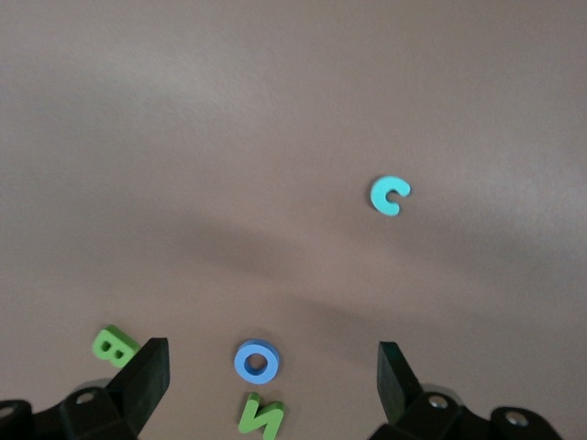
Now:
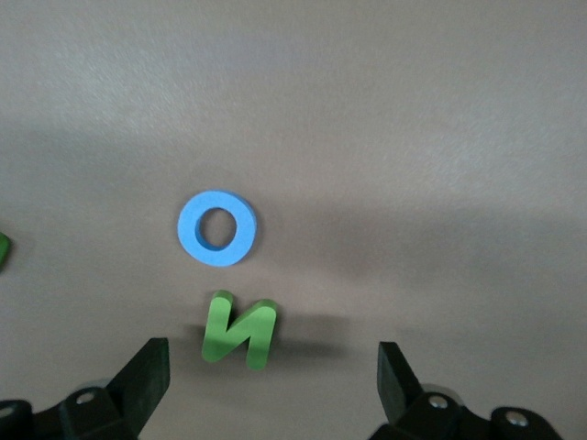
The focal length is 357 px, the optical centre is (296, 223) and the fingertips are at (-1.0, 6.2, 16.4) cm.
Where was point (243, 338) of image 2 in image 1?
[263, 424]
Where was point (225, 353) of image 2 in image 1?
[251, 429]
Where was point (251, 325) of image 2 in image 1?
[268, 417]
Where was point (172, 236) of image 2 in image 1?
[231, 366]
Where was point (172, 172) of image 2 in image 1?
[231, 322]
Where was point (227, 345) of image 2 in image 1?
[253, 426]
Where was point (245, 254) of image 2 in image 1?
[271, 378]
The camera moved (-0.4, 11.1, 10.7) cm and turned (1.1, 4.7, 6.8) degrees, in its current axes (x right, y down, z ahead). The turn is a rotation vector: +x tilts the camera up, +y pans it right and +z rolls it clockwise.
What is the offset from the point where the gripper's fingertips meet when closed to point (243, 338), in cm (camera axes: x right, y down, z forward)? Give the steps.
Same point in image 1: (263, 424)
Lens distortion: small
Corrected for the turn = (263, 424) rotated by (-1.1, -4.7, -6.8) degrees = (258, 439)
Parallax in y = 439 − 338 = 101 px
Pixels from centre = 439 − 223 = 216 px
Depth = (focal length × move down − pixels from centre × move ahead) / parallax = (357 × 11.1 − 216 × 10.7) / 101 = (3962.7 − 2311.2) / 101 = 1651.5 / 101 = 16.4 cm
Right of the camera = (x − centre x) × depth / focal length = (243 − 296) × 16.4 / 357 = -2.4 cm
Down from the camera = (y − centre y) × depth / focal length = (338 − 223) × 16.4 / 357 = 5.3 cm
Offset = (right, down, depth) − fingertips = (-2.4, 5.3, 16.4) − (-1.0, 6.2, 16.4) = (-1.4, -0.9, 0.0) cm
Would closing now pinch that exact spot? yes
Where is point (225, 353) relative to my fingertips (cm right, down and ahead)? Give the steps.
Same point in image 1: (251, 429)
Lens distortion: small
Corrected for the turn = (251, 429) rotated by (-1.1, -4.7, -6.8) degrees = (246, 446)
Parallax in y = 446 − 353 = 93 px
Pixels from centre = 446 − 223 = 223 px
Depth = (focal length × move down − pixels from centre × move ahead) / parallax = (357 × 11.1 − 223 × 10.7) / 93 = (3962.7 − 2386.1) / 93 = 1576.6 / 93 = 17.0 cm
Right of the camera = (x − centre x) × depth / focal length = (225 − 296) × 17.0 / 357 = -3.4 cm
Down from the camera = (y − centre y) × depth / focal length = (353 − 223) × 17.0 / 357 = 6.2 cm
Offset = (right, down, depth) − fingertips = (-3.4, 6.2, 17.0) − (-1.0, 6.2, 16.4) = (-2.4, 0.0, 0.6) cm
Would closing now pinch that exact spot? maybe
